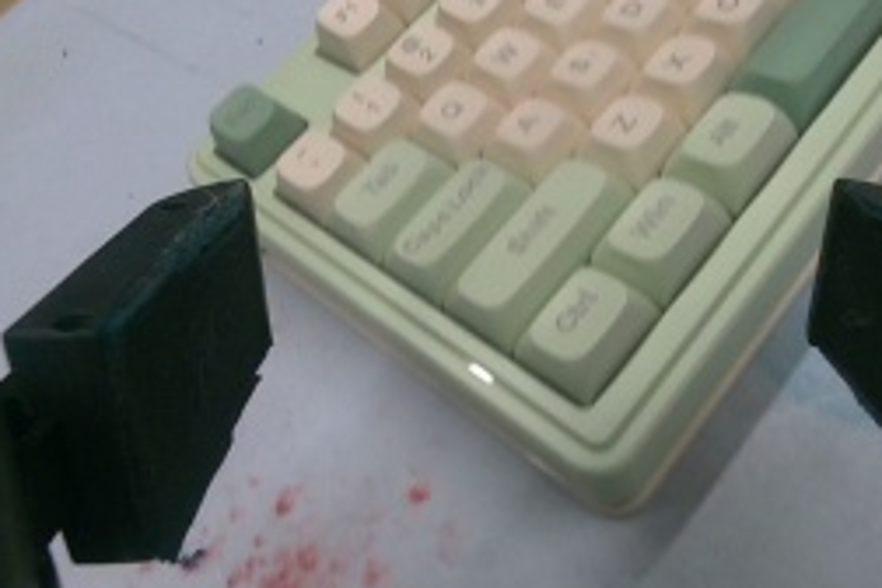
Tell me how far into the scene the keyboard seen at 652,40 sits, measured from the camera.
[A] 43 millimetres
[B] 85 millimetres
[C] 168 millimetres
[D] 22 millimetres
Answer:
[C] 168 millimetres
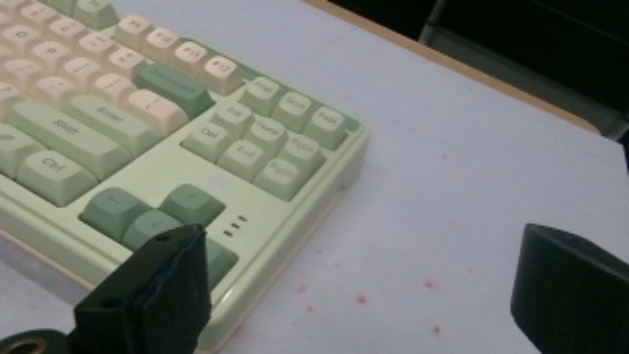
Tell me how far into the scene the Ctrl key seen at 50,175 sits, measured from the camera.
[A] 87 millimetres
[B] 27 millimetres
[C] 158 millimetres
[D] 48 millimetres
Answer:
[C] 158 millimetres
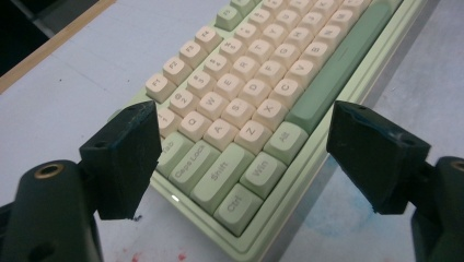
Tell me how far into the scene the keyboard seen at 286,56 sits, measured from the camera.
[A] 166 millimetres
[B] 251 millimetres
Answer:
[A] 166 millimetres
